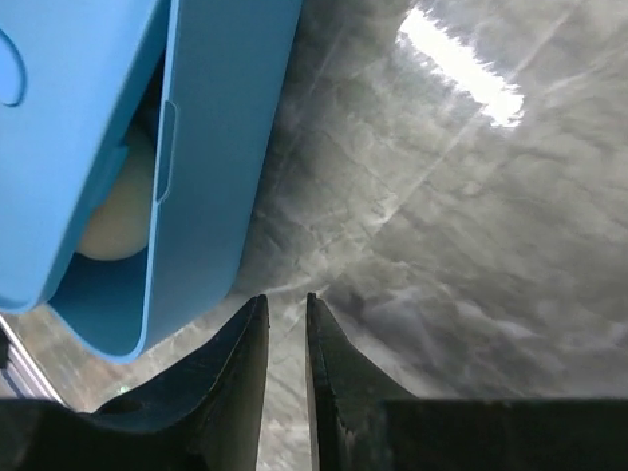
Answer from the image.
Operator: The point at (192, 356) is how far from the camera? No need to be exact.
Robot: 10 cm.
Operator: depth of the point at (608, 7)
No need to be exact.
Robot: 9 cm.
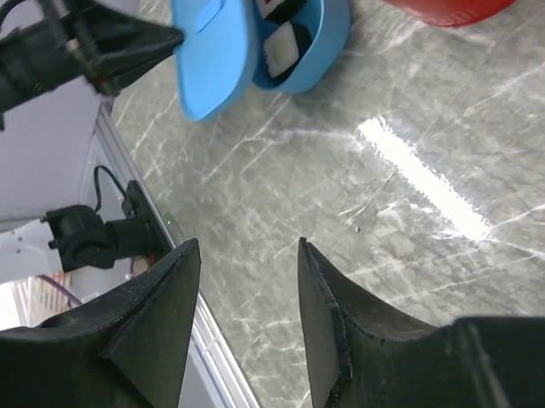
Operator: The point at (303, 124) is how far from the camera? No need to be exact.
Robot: 38 cm.
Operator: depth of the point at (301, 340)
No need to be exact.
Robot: 41 cm.
